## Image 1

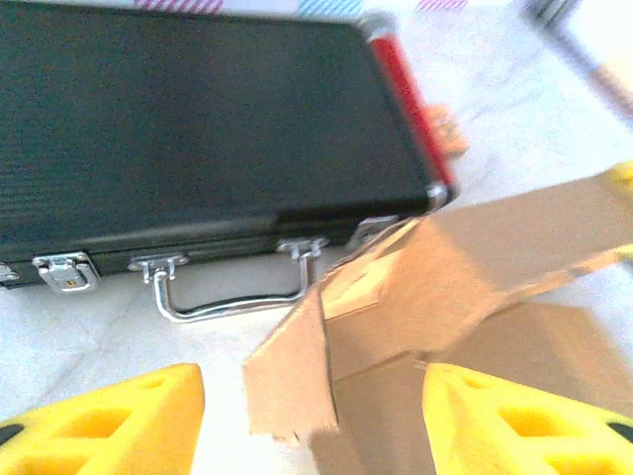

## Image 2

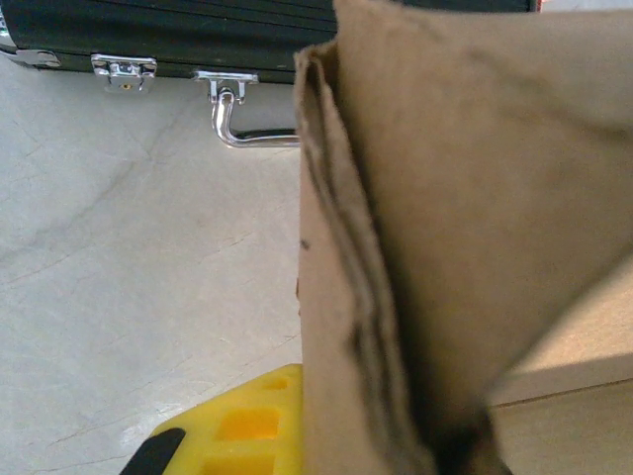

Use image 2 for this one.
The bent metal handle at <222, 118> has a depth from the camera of 21.7 centimeters.
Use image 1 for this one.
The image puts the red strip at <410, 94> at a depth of 35.2 centimeters.
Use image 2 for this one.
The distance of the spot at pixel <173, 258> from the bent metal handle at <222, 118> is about 8.8 centimeters.
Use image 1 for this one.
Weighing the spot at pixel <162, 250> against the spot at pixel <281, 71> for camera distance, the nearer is the spot at pixel <162, 250>.
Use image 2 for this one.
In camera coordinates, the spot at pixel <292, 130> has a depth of 24.8 centimeters.
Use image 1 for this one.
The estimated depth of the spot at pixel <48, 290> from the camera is 24.7 centimeters.
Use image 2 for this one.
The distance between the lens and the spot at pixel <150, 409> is 24.2 centimeters.
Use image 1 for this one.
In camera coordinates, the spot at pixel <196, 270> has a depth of 27.2 centimeters.
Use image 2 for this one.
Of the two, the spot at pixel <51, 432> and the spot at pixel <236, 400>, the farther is the spot at pixel <51, 432>.
